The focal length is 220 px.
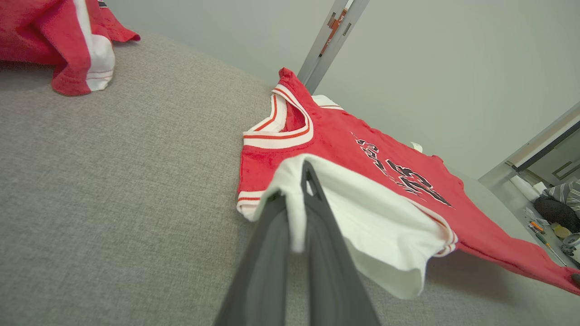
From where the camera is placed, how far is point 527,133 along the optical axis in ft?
2.89

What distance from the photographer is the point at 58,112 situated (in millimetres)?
164

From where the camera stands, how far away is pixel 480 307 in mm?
223

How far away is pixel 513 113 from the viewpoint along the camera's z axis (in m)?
0.82

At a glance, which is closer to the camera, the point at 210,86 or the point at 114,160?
the point at 114,160

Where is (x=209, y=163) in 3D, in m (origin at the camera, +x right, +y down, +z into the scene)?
(-0.070, 0.006, 0.193)

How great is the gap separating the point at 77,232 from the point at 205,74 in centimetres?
24.0

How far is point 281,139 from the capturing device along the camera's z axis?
0.24 m

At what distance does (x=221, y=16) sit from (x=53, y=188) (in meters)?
0.61

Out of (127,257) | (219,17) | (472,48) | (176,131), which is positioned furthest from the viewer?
(472,48)

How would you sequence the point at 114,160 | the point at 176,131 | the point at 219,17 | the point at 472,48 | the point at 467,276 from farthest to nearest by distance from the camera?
the point at 472,48 → the point at 219,17 → the point at 467,276 → the point at 176,131 → the point at 114,160

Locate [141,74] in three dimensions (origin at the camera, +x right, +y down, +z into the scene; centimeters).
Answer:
(-16.3, -9.0, 23.9)

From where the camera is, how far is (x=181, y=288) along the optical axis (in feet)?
0.42

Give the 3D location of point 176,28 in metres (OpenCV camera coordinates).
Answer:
(-0.313, -0.355, 0.602)

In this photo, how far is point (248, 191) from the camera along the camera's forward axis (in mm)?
182

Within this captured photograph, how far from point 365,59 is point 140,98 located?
0.65 metres

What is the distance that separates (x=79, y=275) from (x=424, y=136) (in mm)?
1009

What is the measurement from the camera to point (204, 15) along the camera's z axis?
1.916 ft

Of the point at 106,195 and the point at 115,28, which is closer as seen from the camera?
the point at 106,195

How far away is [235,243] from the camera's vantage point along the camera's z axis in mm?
157

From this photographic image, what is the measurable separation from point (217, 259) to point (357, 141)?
0.829 feet

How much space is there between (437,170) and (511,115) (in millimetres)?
728

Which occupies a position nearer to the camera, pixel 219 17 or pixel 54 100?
pixel 54 100
